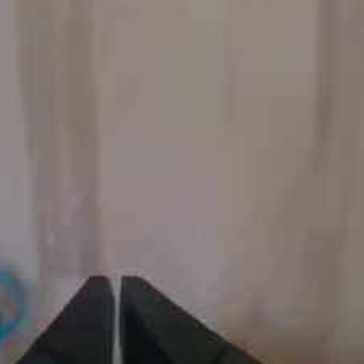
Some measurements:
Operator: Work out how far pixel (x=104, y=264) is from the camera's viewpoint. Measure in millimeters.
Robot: 209 millimeters.
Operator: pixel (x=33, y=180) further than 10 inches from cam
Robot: No.
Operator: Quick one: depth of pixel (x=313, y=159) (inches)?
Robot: 8 inches.
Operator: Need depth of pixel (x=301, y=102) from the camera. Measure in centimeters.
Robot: 20 centimeters.
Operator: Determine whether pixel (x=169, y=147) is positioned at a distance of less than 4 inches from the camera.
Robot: No.
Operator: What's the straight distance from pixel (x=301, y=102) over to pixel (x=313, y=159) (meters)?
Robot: 0.02 meters.
